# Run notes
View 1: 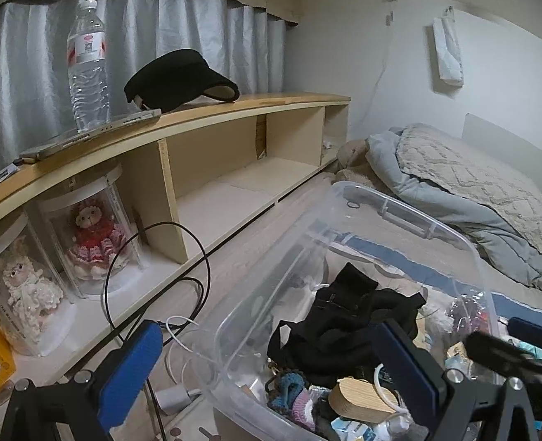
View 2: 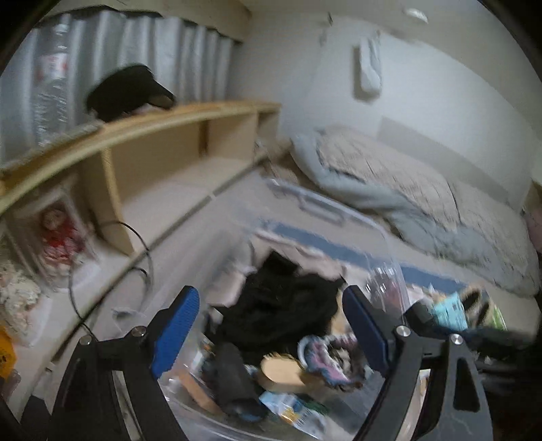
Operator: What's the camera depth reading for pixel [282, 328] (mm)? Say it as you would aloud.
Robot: Two hundred eighty-four millimetres.
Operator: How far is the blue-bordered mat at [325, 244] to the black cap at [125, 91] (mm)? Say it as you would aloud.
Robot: Six hundred eight millimetres.
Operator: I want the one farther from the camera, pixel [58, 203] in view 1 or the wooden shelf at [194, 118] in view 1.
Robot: The wooden shelf at [194, 118] in view 1.
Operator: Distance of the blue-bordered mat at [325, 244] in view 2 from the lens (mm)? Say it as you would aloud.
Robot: Five hundred sixty-eight millimetres.
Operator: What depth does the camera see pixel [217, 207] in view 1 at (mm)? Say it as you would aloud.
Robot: Six hundred seventy-seven millimetres.
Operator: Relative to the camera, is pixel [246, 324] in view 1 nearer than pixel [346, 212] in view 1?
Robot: Yes.
